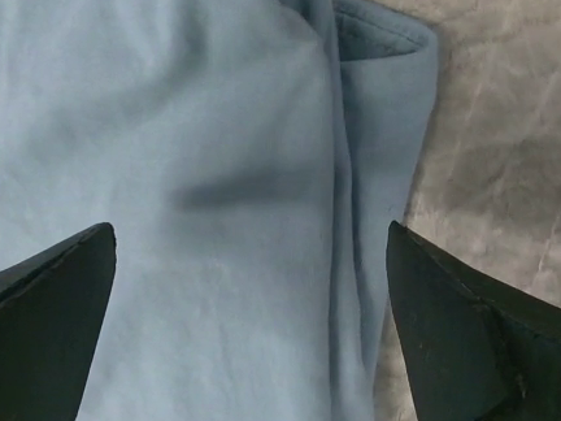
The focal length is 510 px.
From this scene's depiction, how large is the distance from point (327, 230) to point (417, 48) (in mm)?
59

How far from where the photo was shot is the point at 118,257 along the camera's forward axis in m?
0.180

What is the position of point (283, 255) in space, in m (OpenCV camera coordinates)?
(0.001, 0.014, 0.160)

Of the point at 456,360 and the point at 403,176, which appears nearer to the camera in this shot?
the point at 456,360

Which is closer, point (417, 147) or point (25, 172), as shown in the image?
point (417, 147)

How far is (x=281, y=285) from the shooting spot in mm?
164

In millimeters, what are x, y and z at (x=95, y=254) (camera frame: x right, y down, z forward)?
(-48, 11, 132)

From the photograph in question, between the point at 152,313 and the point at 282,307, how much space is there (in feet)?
0.171

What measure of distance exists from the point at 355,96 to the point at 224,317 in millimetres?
86

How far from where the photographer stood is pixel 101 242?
0.138m

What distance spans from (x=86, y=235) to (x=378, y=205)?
0.300 feet

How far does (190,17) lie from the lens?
13.0 centimetres

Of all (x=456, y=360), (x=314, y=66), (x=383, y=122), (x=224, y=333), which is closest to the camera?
(x=456, y=360)

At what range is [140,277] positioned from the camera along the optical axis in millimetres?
181

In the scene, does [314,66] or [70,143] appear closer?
[314,66]

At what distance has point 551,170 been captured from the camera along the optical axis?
14.5 centimetres

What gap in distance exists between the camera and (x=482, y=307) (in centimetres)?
8.8

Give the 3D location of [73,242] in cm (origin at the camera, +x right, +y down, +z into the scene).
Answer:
(-5.1, 0.8, 12.4)

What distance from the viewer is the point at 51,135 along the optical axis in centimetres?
17.4

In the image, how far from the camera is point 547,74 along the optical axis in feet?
0.441

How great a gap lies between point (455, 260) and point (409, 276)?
0.55 inches

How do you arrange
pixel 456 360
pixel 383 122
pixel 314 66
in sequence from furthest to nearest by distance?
pixel 383 122 > pixel 314 66 > pixel 456 360

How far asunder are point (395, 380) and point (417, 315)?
0.093 meters
